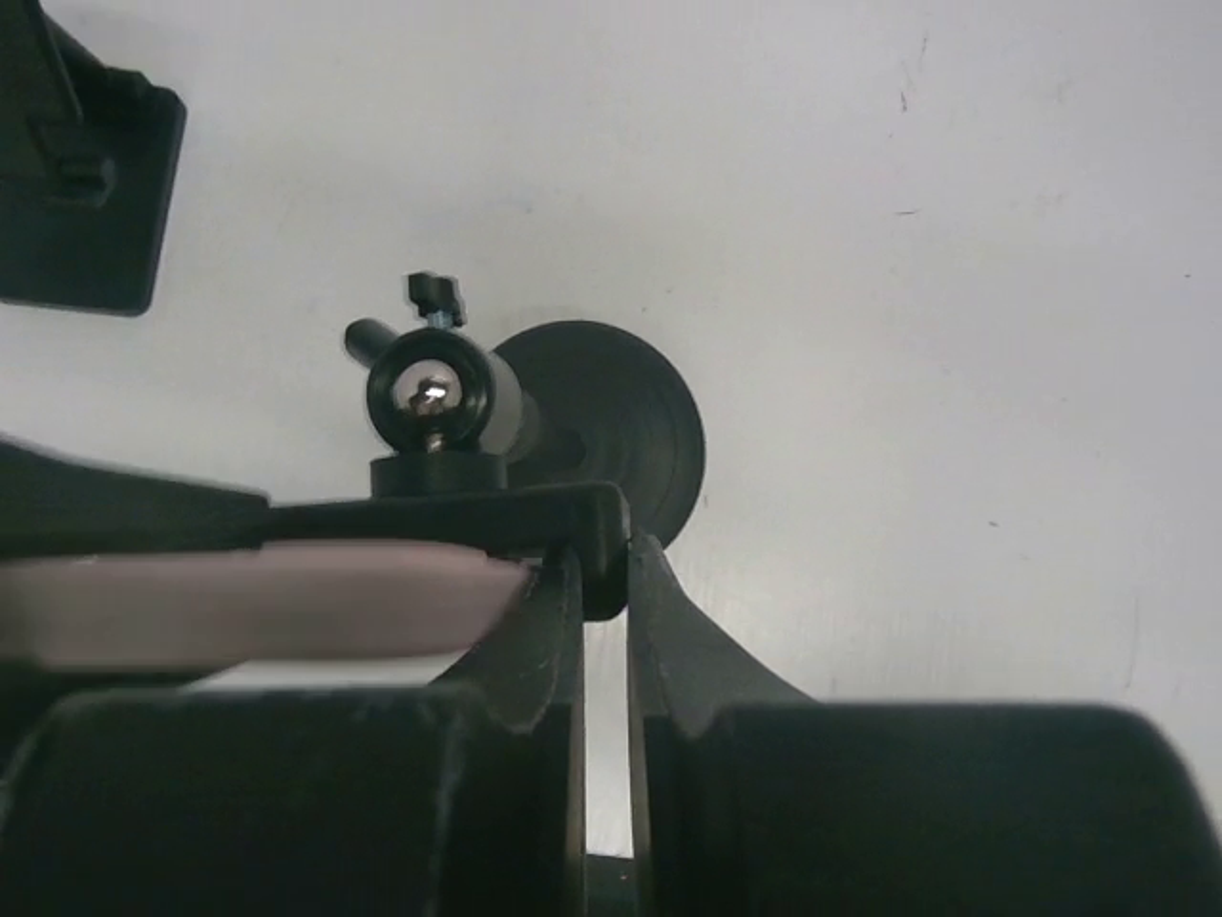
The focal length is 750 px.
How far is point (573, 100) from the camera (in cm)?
39.4
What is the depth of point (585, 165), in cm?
38.9
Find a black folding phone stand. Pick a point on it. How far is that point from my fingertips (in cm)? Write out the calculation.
Where the fingertips would meet: at (606, 556), depth ≈ 14.9 cm
Black folding phone stand: at (79, 182), depth ≈ 30.3 cm
Forward = object depth - fingertip depth = 30.3 - 14.9 = 15.4 cm
Right of the fingertips ≈ -21.8 cm
Down from the fingertips ≈ -13.5 cm
Total distance = √(forward² + right² + down²) = √(15.4² + (-21.8)² + (-13.5)²) = 29.9 cm
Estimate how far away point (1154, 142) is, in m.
0.44
